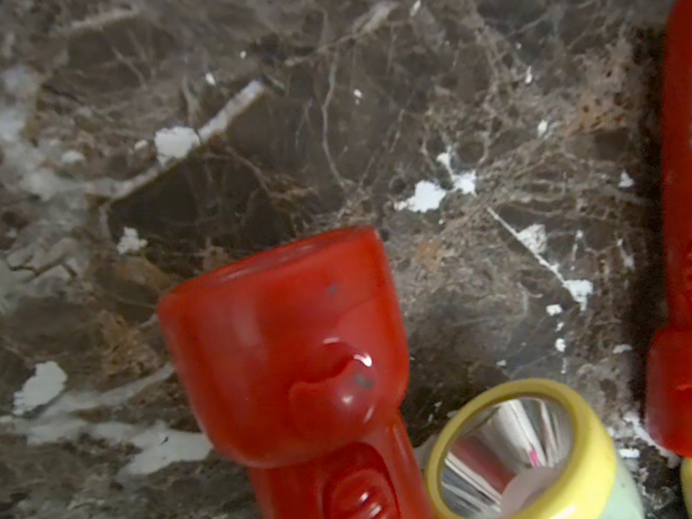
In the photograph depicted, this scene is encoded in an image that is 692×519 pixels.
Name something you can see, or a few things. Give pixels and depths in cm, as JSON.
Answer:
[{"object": "red flashlight", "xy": [322, 433], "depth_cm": 8.5}]

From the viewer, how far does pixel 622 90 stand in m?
0.156

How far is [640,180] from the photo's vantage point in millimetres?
159

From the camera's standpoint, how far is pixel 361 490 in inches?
3.61

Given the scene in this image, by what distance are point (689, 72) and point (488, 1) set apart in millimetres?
56

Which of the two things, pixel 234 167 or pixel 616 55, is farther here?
pixel 616 55

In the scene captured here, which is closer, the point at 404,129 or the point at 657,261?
the point at 404,129

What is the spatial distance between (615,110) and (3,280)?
16.6 cm

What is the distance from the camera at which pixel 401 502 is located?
0.315 ft

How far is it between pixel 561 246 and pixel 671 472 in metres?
0.087

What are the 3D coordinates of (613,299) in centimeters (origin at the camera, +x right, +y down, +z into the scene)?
(8.3, 1.2, 15.6)

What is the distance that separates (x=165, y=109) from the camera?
11.7 cm

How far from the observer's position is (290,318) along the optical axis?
0.277 ft

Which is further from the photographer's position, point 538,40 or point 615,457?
point 538,40

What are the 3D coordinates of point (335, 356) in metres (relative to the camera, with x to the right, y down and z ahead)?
(-0.002, 0.016, 0.086)

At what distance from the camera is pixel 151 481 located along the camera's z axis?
0.114 meters

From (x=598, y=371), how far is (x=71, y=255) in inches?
5.88

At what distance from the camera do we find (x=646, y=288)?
0.525 feet
